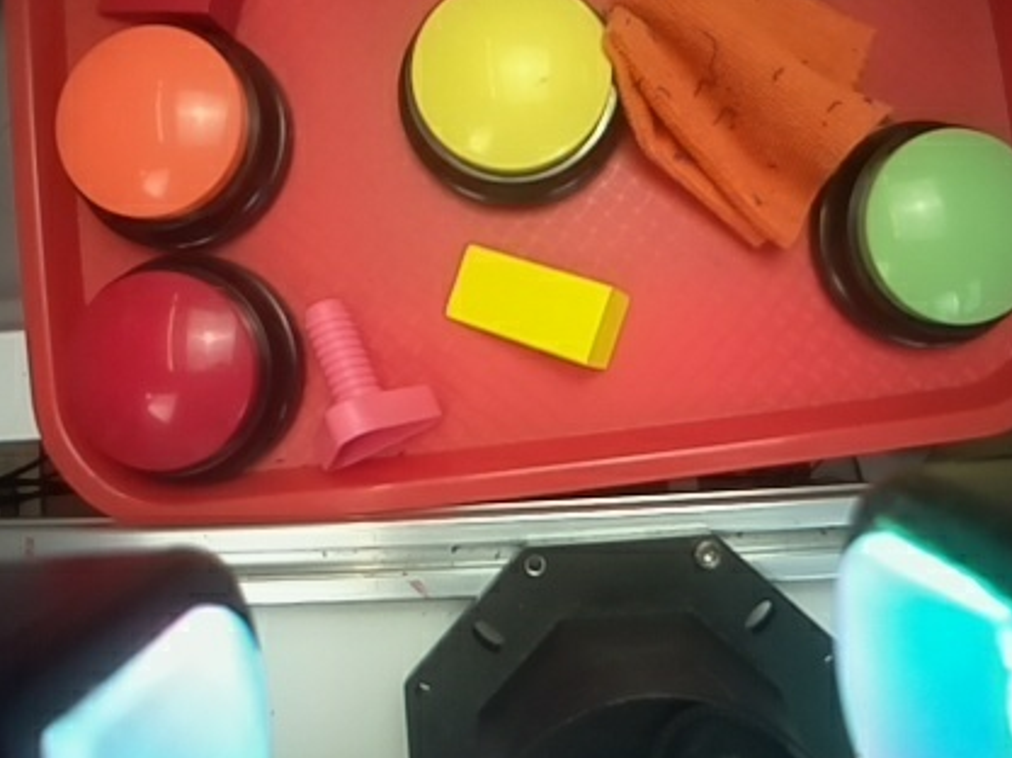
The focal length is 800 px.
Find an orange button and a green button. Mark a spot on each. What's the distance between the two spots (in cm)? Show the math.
Orange button: at (151, 120), depth ≈ 27.3 cm
Green button: at (952, 227), depth ≈ 27.9 cm
Offset in the image plane ≈ 28.3 cm
Depth offset = 27.9 − 27.3 = 0.6 cm
Straight-line distance = √(offset in the image plane² + depth offset²) = √(28.3² + 0.6²) = 28.3 cm
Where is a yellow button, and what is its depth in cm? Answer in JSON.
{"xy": [510, 81], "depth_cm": 27.3}
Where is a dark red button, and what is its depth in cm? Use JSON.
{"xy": [171, 360], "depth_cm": 27.5}
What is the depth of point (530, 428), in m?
0.307
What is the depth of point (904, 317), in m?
0.289
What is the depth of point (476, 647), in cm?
27.1
